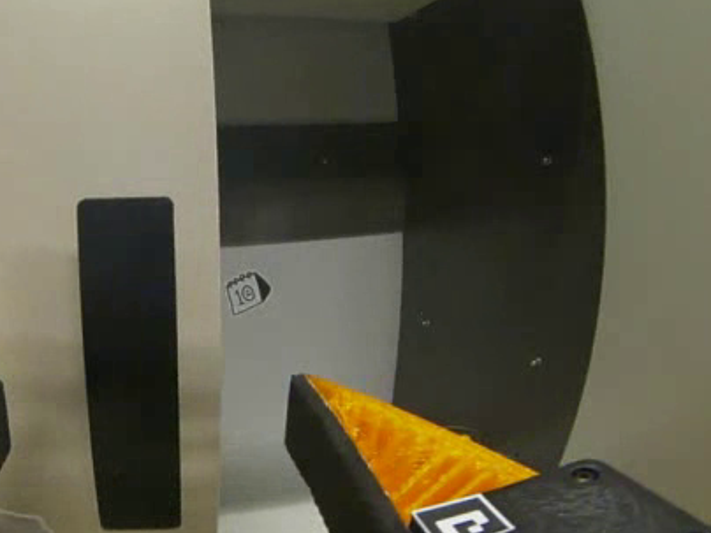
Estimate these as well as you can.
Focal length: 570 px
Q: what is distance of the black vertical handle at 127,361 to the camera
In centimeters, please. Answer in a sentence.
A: The black vertical handle at 127,361 sits about 15.6 centimetres away.
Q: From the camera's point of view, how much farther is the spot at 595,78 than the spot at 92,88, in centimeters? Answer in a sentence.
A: It's 14.9 centimetres deeper.
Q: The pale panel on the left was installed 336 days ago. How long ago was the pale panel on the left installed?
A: 336 days ago
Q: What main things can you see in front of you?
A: A pale panel with a black strip, a dark curved panel, a small calendar-like drawing, and an orange and black gripper finger
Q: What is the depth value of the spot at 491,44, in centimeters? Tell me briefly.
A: Somewhere near 39.5 centimetres.
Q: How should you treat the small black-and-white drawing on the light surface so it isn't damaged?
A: Avoid scraping it with your fingertip
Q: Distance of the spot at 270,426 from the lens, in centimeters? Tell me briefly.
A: Roughly 58.5 centimetres from the viewpoint.
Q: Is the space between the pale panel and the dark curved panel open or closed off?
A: It is open, and you can see through to the surfaces behind.
